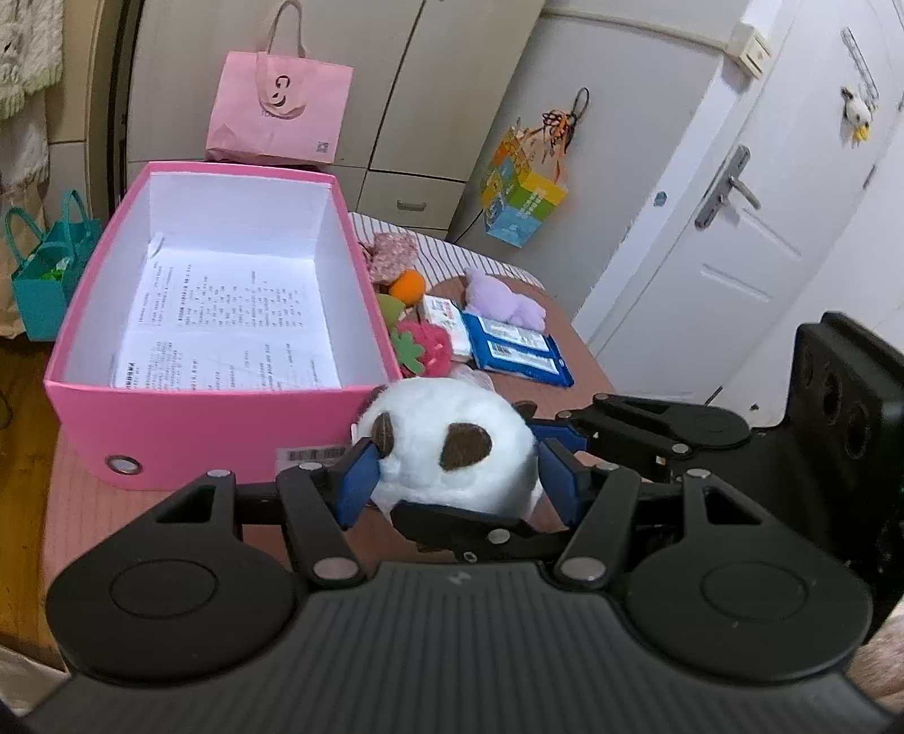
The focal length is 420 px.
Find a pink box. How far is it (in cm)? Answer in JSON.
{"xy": [249, 222], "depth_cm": 39.4}
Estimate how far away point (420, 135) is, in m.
1.105
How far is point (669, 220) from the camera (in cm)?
77.7
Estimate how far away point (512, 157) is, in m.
0.946
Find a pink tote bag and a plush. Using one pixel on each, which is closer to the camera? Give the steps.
Pink tote bag: at (277, 108), depth ≈ 77.8 cm
Plush: at (487, 296), depth ≈ 48.8 cm
Compare the depths: 48.8 < 77.8
Closer: plush
